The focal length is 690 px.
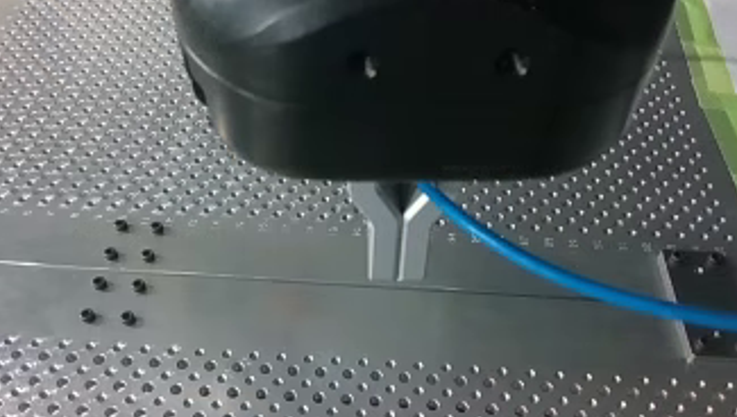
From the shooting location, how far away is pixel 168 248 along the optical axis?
1.831 ft

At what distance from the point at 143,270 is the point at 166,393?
0.371 ft

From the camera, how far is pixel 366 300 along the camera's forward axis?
53.1 centimetres

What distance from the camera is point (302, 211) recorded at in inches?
23.24

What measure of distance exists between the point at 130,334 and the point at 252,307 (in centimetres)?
9.2

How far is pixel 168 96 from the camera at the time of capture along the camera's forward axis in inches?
27.08

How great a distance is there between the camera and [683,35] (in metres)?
0.790

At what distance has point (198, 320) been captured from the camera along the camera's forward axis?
1.680 feet

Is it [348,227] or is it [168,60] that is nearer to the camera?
[348,227]

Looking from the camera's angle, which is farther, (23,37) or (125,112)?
(23,37)

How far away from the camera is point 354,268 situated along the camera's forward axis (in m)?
0.552

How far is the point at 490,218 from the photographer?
1.950 ft

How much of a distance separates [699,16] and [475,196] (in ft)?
1.330

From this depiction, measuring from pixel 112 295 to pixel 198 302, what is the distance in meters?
0.067

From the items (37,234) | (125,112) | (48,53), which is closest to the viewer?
(37,234)

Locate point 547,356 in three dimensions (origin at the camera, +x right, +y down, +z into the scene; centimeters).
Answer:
(13.1, 10.9, 50.4)

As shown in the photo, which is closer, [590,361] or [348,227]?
[590,361]

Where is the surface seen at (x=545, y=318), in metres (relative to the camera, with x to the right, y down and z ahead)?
(0.135, 0.084, 0.527)

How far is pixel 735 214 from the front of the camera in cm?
60.8

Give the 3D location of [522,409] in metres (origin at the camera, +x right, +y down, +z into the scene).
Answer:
(0.107, 0.140, 0.478)

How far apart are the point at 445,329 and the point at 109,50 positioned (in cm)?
47.5

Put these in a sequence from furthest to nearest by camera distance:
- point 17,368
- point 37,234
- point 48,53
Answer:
point 48,53
point 37,234
point 17,368

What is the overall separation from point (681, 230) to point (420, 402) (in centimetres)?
28.1
